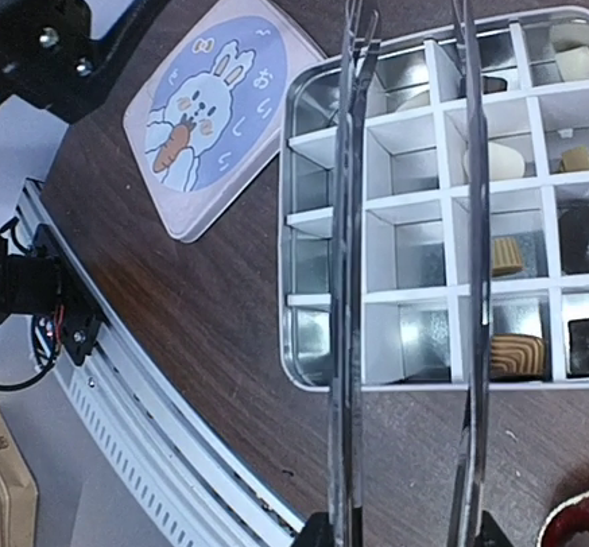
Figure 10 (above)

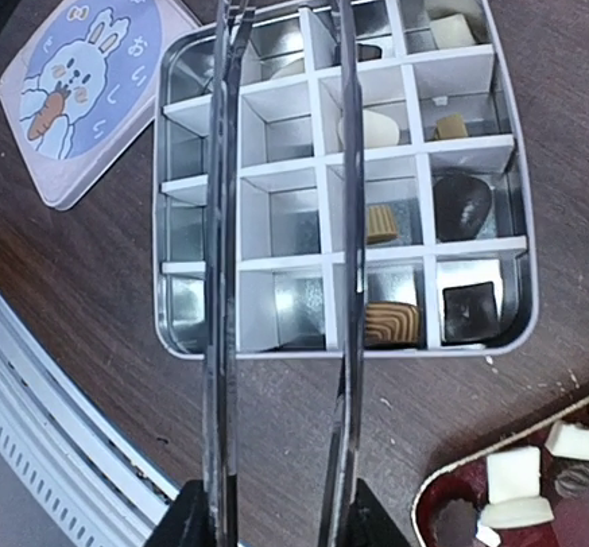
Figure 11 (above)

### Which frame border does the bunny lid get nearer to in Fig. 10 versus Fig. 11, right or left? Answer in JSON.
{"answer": "right"}

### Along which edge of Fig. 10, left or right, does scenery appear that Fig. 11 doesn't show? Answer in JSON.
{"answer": "left"}

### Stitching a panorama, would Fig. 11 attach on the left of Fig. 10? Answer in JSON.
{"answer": "no"}

